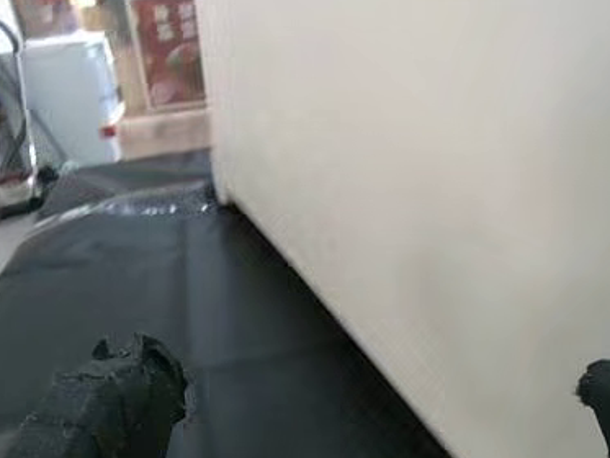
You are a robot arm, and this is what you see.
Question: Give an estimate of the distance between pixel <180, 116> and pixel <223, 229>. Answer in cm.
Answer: about 57.6 centimeters

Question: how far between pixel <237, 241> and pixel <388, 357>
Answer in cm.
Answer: about 21.2 centimeters

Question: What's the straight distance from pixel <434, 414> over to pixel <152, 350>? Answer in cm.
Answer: about 17.1 centimeters

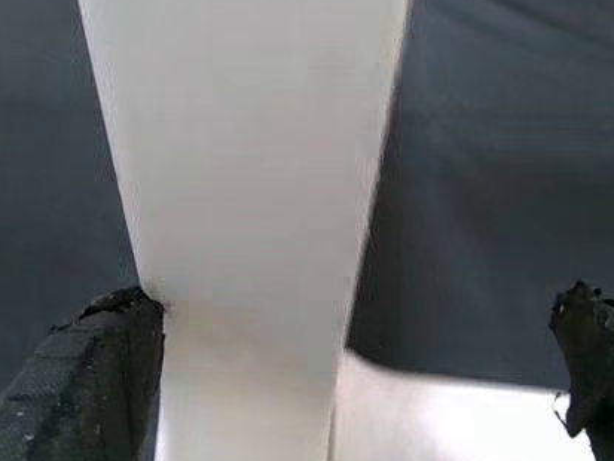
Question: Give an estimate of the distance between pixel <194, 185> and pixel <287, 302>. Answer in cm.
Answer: about 2.6 centimeters

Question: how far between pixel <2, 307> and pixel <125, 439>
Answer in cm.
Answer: about 11.7 centimeters

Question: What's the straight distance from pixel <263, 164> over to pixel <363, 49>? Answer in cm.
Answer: about 2.0 centimeters

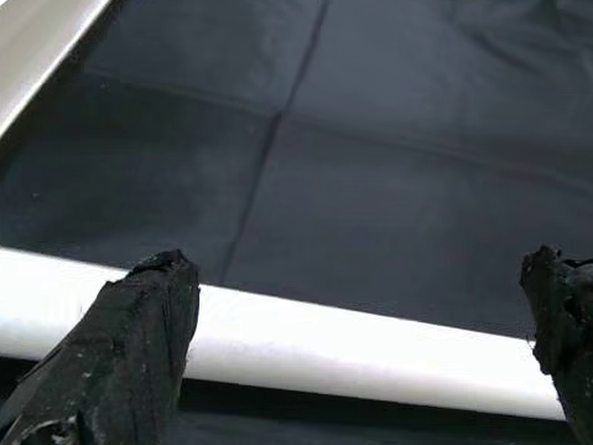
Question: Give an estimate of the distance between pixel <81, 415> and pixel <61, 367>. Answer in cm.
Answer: about 0.8 centimeters

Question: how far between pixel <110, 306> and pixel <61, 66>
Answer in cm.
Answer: about 25.8 centimeters

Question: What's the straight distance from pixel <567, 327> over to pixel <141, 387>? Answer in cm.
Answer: about 6.9 centimeters

